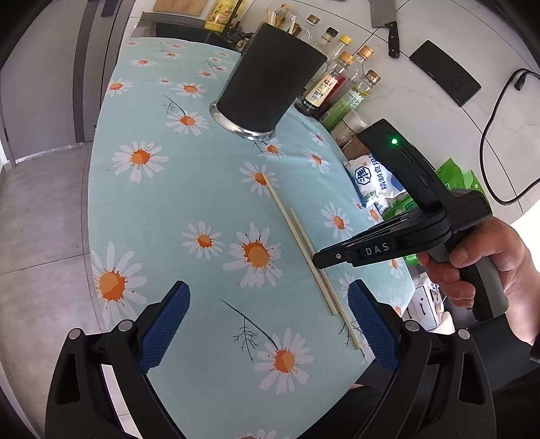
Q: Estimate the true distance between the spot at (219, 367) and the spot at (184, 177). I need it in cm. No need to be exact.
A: 18 centimeters
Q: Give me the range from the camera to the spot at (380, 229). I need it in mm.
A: 161 millimeters
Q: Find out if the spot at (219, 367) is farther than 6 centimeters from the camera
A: yep
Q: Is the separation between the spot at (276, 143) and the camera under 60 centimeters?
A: yep
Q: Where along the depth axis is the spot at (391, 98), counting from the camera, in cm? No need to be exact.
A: 37 centimeters
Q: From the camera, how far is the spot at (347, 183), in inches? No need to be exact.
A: 15 inches
